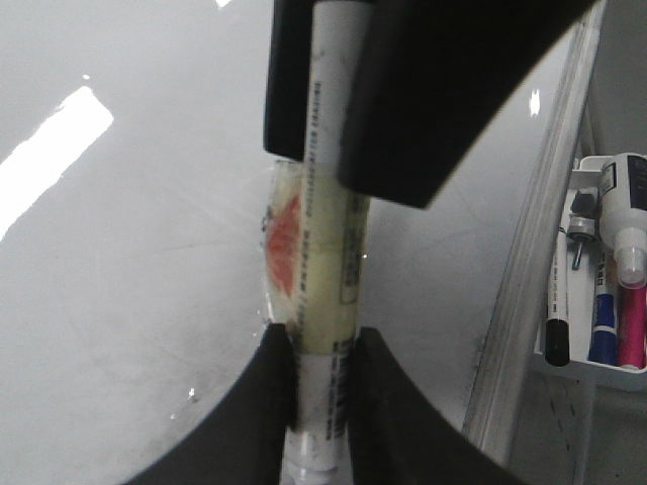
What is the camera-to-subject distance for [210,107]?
224 mm

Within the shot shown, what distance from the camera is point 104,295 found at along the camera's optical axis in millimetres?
172

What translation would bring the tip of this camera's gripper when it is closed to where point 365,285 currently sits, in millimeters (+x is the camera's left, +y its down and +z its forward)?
(-18, -6, 95)

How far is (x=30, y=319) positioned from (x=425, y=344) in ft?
0.476

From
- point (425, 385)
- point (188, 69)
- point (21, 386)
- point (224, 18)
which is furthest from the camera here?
point (224, 18)

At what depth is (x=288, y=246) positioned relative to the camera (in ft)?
0.394

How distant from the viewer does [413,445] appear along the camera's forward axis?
0.070 m

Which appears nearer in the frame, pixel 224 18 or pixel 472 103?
pixel 472 103

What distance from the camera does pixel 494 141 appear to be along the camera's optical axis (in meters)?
0.284

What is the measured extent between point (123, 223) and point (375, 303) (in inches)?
4.10

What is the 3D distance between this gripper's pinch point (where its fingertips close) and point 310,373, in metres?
0.011

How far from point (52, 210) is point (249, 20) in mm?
139

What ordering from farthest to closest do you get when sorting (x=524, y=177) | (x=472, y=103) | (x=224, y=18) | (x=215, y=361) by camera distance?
1. (x=524, y=177)
2. (x=224, y=18)
3. (x=215, y=361)
4. (x=472, y=103)

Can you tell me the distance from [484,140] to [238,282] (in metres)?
0.167

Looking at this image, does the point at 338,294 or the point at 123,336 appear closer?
the point at 338,294

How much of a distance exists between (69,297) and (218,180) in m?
0.072

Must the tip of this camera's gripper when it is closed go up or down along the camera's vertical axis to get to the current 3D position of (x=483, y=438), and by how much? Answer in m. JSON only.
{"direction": "down", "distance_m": 0.050}

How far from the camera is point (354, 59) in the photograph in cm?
9.0

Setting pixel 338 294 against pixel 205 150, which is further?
pixel 205 150

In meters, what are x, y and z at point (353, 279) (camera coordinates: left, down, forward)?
(-0.006, 0.012, 0.105)

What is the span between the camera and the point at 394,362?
9.7 centimetres

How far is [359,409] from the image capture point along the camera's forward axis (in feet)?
0.310

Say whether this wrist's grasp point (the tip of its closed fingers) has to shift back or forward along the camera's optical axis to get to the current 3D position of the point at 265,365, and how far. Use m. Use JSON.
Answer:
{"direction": "back", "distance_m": 0.024}

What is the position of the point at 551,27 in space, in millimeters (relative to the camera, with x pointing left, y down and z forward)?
(-32, -27, 71)

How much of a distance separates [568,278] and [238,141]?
31.6 cm

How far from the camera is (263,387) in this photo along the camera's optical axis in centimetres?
8.5

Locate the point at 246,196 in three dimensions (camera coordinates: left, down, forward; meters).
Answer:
(0.033, -0.011, 0.210)
